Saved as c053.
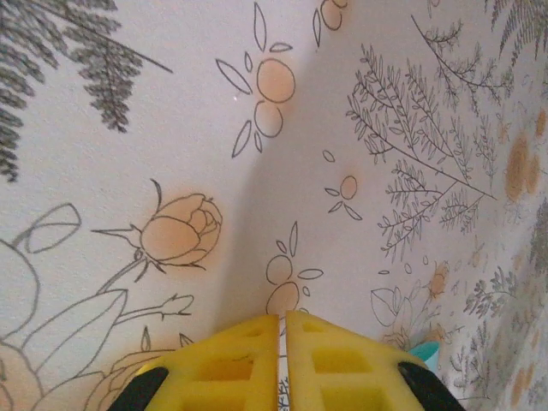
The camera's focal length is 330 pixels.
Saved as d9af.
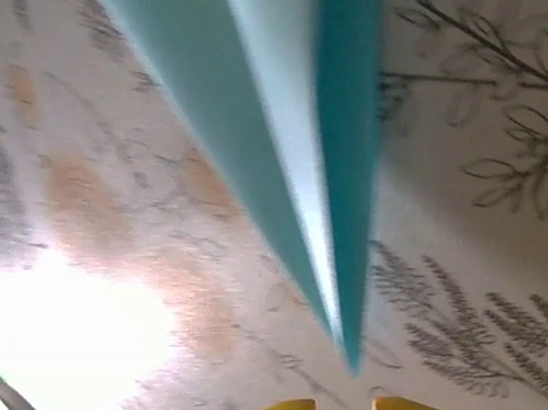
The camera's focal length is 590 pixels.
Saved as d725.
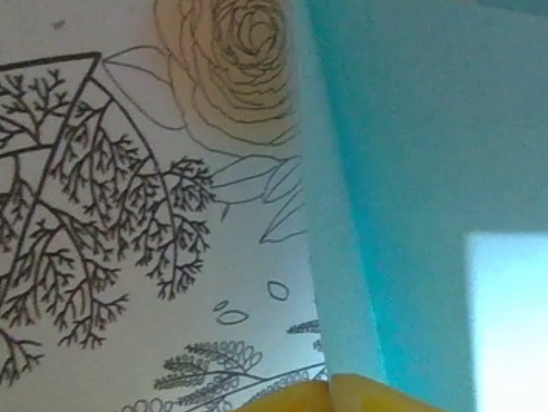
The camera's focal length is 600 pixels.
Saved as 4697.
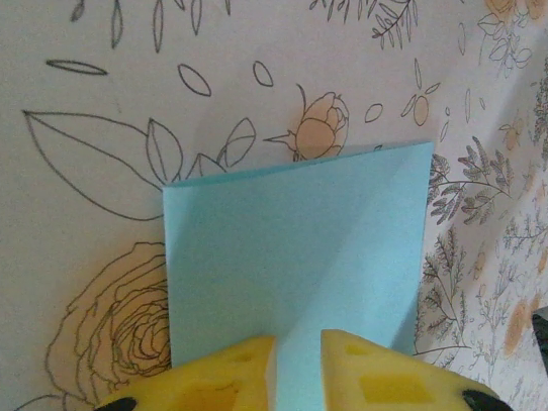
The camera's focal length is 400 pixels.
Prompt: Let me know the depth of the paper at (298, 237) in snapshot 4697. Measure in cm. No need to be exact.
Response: As far as I can tell, the paper at (298, 237) in snapshot 4697 is 9 cm from the camera.

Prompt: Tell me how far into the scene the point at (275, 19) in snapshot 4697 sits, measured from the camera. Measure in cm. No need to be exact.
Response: Looking through the camera, the point at (275, 19) in snapshot 4697 is about 8 cm away.

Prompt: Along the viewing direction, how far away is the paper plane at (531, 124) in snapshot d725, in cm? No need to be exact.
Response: The paper plane at (531, 124) in snapshot d725 has a depth from the camera of 11 cm.

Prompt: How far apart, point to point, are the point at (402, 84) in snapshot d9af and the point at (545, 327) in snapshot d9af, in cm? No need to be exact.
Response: Measured in 3D, the distance from the point at (402, 84) in snapshot d9af to the point at (545, 327) in snapshot d9af is 4 cm.

